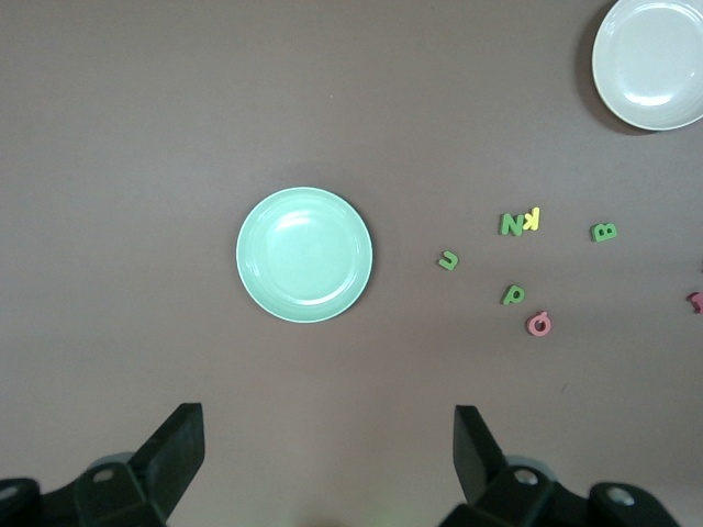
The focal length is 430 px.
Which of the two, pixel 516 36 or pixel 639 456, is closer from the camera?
pixel 516 36

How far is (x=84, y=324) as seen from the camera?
0.665m

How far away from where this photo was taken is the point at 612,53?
0.592m

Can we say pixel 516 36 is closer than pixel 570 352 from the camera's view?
Yes

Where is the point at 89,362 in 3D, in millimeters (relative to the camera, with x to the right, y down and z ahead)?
(-423, 151, 673)

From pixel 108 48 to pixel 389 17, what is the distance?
40.9cm

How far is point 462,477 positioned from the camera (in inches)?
5.26

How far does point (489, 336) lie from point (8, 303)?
75.4 centimetres

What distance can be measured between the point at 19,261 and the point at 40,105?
9.40 inches

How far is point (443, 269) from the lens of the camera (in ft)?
2.114

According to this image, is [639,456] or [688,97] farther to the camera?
[639,456]

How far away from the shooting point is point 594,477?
26.83 inches

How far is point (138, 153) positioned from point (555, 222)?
24.78 inches

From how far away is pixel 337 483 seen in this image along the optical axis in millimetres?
691

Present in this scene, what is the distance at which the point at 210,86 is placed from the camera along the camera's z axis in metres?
0.617

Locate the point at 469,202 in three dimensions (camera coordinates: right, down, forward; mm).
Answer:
(170, -97, 631)

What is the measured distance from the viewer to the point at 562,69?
0.605 meters

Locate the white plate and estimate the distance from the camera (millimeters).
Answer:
(651, 65), 597 millimeters
